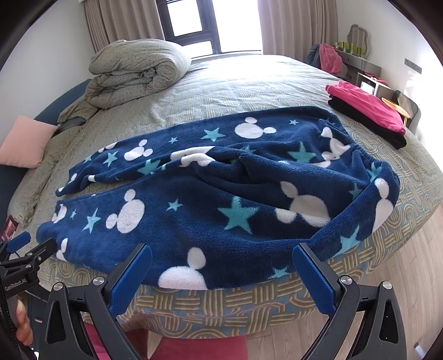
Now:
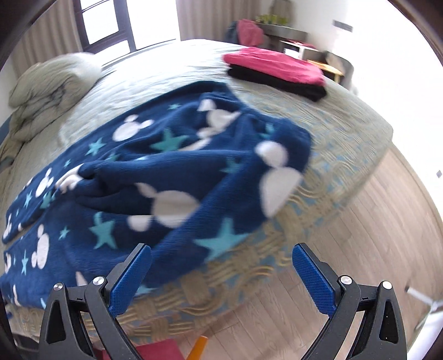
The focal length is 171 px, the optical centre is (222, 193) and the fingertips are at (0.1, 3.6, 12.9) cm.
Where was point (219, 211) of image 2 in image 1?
[355, 219]
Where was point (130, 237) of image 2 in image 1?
[268, 226]
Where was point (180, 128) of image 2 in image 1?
[310, 145]
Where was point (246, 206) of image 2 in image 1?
[367, 220]
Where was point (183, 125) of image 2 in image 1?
[311, 143]
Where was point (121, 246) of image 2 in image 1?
[256, 232]
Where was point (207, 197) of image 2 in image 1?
[348, 208]
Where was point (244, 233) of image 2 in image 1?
[359, 240]
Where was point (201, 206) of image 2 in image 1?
[346, 213]
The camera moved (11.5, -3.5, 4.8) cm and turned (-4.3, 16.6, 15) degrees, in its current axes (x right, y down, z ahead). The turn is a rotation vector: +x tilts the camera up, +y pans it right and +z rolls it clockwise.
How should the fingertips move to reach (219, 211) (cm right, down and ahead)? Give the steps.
In image 1: (355, 219)
Lens distortion: too large to triangulate
Depth ≈ 15.9 cm
Right of the camera = (x - centre x) × depth / focal length = (219 - 222) × 15.9 / 171 = -0.3 cm
Down from the camera = (y - centre y) × depth / focal length = (211 - 193) × 15.9 / 171 = 1.7 cm
Offset = (right, down, depth) - fingertips = (-0.3, 1.7, 15.9) - (0.1, 3.6, 12.9) = (-0.4, -1.9, 3.0) cm
Between the fingers? no
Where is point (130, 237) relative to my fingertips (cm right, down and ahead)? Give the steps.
In image 1: (268, 226)
Lens distortion: too large to triangulate
Depth ≈ 17.2 cm
Right of the camera ≈ -10.6 cm
Down from the camera ≈ 5.0 cm
Offset = (right, down, depth) - fingertips = (-10.6, 5.0, 17.2) - (0.1, 3.6, 12.9) = (-10.7, 1.4, 4.3) cm
Between the fingers? no
